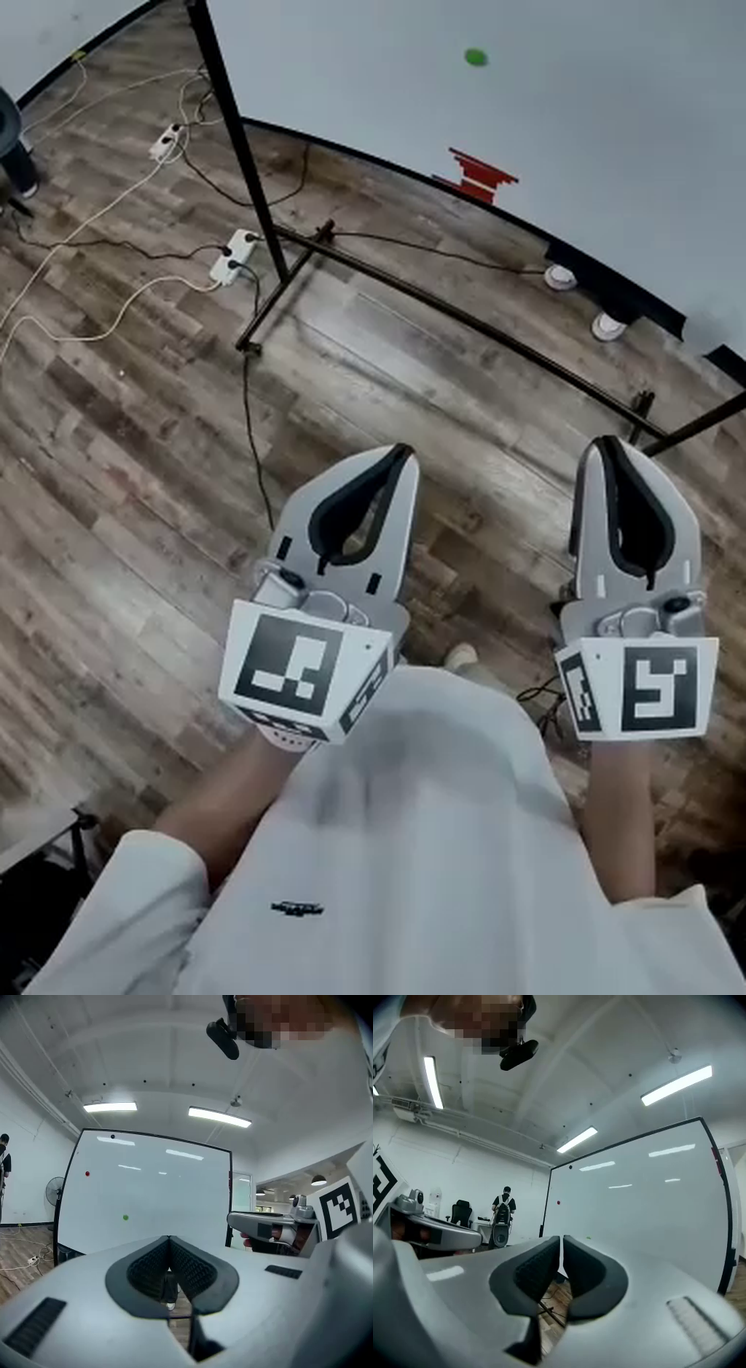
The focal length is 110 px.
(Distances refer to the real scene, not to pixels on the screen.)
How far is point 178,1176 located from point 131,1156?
0.32 m

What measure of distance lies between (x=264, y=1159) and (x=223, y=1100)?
7.171 ft

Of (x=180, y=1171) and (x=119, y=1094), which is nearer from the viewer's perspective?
(x=180, y=1171)

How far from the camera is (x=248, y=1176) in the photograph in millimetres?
3594

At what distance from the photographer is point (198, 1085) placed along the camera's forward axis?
191.5 centimetres

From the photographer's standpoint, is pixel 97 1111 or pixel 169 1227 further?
pixel 97 1111

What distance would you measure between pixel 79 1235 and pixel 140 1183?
52.3 cm

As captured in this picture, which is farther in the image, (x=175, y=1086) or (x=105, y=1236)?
(x=175, y=1086)

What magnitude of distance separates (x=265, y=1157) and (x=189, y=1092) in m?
2.82

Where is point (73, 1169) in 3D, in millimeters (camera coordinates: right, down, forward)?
(-732, -81, 502)

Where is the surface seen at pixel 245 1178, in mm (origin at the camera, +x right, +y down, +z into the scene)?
(2015, -110, 3559)

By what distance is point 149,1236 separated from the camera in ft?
1.85

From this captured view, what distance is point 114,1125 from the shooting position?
2.82 metres

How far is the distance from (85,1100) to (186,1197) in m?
3.68

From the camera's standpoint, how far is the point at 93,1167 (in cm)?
54.6

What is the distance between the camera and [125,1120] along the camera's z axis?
8.950ft

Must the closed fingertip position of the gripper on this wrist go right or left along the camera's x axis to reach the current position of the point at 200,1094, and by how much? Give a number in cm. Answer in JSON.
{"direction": "right", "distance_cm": 35.8}

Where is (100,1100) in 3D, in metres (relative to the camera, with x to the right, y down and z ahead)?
(-2.138, -2.118, 1.936)

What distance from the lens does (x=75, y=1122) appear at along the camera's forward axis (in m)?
1.93

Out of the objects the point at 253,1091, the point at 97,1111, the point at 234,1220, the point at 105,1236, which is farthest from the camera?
the point at 97,1111

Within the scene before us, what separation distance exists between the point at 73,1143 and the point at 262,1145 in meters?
5.84

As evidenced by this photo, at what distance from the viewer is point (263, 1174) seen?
3.18 meters

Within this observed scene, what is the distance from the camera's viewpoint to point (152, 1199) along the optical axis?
0.61 m

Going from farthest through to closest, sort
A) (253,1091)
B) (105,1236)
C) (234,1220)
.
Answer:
1. (253,1091)
2. (105,1236)
3. (234,1220)

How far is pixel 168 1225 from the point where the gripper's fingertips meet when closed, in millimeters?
541

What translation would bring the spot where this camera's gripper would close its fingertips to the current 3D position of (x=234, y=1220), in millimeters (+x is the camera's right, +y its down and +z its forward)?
(83, 7, 52)

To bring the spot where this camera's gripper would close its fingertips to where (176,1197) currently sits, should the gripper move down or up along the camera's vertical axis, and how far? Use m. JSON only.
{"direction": "down", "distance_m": 0.045}
